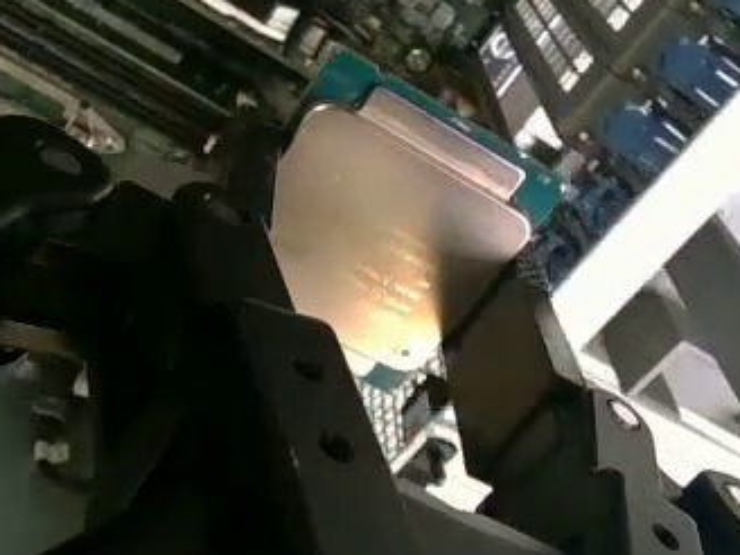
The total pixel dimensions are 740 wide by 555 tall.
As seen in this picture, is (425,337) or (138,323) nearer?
(138,323)

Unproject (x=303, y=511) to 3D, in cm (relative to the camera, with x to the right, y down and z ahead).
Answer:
(-0.5, 1.8, 7.0)

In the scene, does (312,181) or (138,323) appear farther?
(312,181)

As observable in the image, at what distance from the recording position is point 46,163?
0.10 meters

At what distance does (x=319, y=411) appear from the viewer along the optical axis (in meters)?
0.08

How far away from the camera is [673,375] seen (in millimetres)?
443

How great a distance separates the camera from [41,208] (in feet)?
0.33

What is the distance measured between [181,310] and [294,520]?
39 millimetres

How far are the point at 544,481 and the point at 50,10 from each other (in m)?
0.27

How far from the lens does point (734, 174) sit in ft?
0.63

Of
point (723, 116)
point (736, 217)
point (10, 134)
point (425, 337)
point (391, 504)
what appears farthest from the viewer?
point (736, 217)

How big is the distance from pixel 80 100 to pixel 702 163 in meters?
0.24

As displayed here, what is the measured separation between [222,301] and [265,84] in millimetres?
250

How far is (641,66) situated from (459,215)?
3.99 inches

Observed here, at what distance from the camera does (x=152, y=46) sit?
32.0cm

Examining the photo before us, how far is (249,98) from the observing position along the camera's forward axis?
0.32 meters

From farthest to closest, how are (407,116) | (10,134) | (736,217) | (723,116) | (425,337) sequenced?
(736,217), (723,116), (425,337), (407,116), (10,134)

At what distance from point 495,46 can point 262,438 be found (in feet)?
0.86

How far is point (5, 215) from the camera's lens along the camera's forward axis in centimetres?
9.5

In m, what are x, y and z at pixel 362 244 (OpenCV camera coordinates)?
(-0.001, -0.005, 0.147)

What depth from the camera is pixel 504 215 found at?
0.14m

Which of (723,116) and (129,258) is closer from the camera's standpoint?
(129,258)

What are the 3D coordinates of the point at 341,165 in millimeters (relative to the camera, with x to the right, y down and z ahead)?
(-4, -18, 140)
